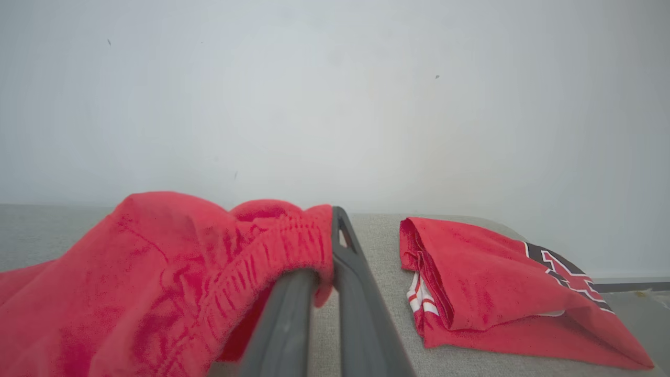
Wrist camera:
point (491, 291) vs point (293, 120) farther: point (293, 120)
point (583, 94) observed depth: 439 mm
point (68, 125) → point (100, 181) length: 118 mm
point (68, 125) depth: 469 mm
